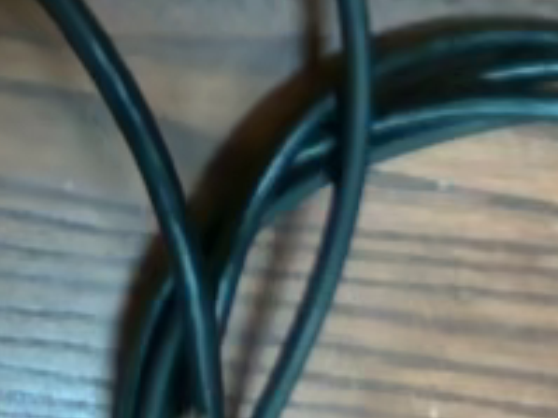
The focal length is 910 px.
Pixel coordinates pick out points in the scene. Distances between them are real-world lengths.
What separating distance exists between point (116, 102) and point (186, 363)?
0.140 ft

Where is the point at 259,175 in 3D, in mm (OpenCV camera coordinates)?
(-3, -5, 131)

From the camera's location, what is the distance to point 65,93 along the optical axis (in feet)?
0.42

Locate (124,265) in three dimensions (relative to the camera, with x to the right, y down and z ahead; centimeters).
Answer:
(-2.4, 0.9, 14.1)

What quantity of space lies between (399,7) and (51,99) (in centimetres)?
5.2

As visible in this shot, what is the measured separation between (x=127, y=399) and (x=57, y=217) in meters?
0.03

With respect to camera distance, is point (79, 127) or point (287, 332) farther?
point (287, 332)

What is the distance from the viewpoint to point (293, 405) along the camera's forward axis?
157 millimetres

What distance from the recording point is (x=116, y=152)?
13.4cm

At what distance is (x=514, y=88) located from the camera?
0.443 feet

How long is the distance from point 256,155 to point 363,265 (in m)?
0.03

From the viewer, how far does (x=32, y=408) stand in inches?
5.74

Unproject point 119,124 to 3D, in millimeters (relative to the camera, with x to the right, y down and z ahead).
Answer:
(-22, -12, 124)

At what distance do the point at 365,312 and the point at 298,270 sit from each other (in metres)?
0.01

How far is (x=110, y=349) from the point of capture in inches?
5.73

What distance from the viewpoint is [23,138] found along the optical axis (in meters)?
0.13

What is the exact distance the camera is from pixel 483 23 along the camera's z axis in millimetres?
141

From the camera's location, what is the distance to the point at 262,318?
0.15 m
